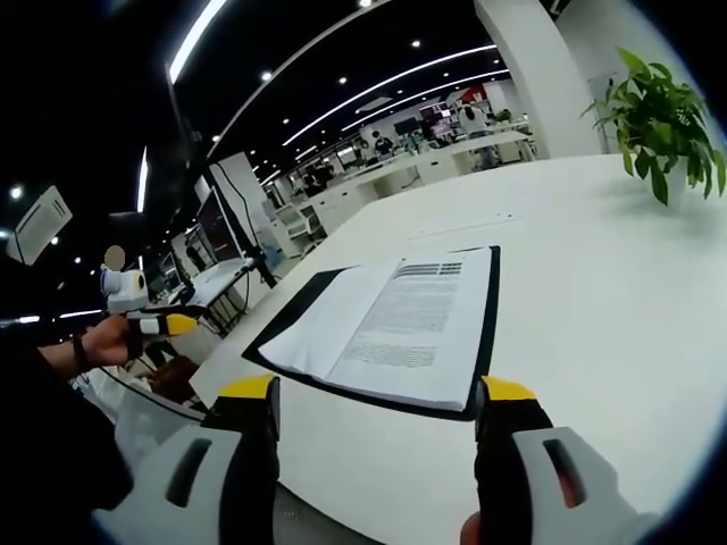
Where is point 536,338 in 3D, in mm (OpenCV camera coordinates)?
(183, 68, 216)

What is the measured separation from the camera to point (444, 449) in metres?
0.168

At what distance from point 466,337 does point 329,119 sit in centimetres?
627.0

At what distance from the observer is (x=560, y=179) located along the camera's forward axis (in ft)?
1.725

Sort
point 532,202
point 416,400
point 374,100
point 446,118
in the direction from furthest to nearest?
point 374,100 > point 446,118 > point 532,202 > point 416,400

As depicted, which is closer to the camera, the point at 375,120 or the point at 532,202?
the point at 532,202

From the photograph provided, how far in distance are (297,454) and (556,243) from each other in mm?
498

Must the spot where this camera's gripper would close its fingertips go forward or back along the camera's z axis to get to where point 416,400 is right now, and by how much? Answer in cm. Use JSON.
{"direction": "forward", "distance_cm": 9.6}

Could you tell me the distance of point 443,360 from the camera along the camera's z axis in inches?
9.70

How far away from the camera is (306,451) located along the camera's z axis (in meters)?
0.217

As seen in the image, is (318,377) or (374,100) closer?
(318,377)

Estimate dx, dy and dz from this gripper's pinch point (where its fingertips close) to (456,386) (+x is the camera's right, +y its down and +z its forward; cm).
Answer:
(7.9, 4.6, 8.6)

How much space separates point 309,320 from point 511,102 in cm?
766.7

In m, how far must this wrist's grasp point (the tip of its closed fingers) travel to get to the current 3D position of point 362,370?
0.170

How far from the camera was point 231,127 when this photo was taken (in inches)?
117.95

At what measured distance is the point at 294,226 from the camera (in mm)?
3408

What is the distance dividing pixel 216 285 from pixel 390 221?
611 mm

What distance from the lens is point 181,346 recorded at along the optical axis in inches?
52.90

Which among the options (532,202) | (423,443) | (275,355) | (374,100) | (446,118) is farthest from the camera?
(374,100)

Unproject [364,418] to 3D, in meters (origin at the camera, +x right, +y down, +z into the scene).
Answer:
(-0.009, 0.155, 0.234)

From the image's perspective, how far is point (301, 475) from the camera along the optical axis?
0.617ft

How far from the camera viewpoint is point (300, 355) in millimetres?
365

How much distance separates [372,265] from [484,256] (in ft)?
0.859

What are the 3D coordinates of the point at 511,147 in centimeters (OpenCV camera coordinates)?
(276.2, -259.5, 364.8)

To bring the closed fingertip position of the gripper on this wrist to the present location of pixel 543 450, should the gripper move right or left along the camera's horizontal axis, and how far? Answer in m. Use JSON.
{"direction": "right", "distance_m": 0.067}

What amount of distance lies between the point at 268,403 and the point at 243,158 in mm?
5678

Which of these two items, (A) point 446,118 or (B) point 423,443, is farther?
(A) point 446,118
